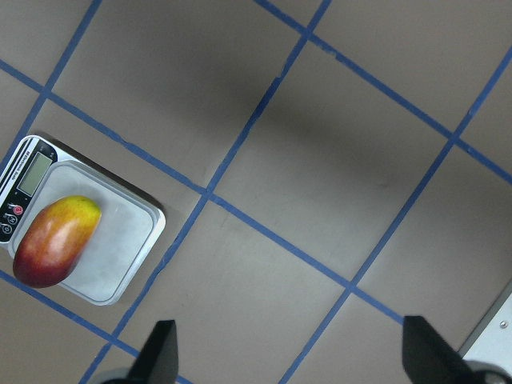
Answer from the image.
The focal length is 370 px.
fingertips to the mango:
33.0cm
